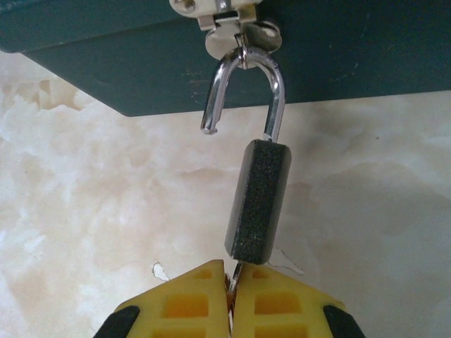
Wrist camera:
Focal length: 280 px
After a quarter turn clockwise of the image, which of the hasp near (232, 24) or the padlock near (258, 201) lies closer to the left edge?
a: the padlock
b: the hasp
a

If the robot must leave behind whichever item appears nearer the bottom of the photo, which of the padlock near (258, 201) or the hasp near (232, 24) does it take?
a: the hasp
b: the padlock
a

